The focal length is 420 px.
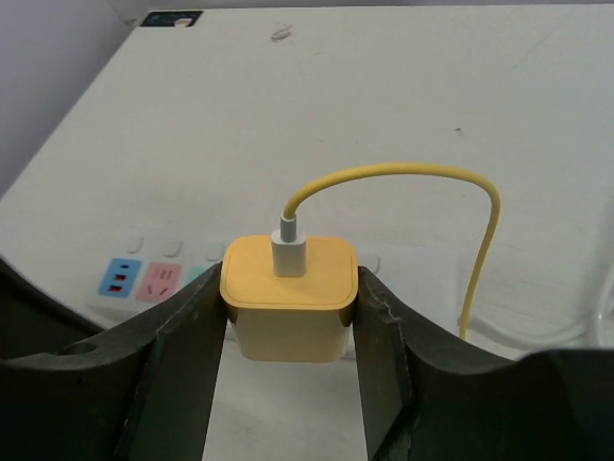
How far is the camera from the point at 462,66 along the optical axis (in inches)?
15.50

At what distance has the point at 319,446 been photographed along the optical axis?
27.1cm

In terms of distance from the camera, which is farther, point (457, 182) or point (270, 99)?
point (270, 99)

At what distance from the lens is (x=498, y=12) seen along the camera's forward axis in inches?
16.27

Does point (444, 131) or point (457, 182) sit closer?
point (457, 182)

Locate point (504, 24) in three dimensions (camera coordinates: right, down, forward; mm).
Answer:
(193, -202, 403)

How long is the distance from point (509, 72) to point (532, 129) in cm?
6.9

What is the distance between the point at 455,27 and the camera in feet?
1.385

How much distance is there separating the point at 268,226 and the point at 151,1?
0.465 m

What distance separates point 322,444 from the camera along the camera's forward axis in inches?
10.66

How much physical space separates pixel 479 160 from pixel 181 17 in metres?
0.483

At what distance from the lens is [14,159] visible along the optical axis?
563 millimetres

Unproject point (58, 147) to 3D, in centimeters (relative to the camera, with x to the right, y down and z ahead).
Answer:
(-31.8, -10.7, 53.0)

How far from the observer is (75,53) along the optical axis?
0.610 meters

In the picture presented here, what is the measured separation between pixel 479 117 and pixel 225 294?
31.6cm

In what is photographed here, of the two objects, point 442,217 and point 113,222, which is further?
point 113,222

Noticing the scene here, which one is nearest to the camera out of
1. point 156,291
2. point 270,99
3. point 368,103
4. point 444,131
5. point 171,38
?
point 156,291

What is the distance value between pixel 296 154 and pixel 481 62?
195 mm

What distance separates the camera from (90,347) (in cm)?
7.8

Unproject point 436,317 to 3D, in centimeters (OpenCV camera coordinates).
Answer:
(8.1, 5.4, 25.9)

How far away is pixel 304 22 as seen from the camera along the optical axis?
502 mm

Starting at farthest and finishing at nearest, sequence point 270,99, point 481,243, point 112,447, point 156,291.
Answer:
point 270,99 > point 156,291 > point 481,243 > point 112,447

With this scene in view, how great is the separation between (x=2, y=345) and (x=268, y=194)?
0.887 feet
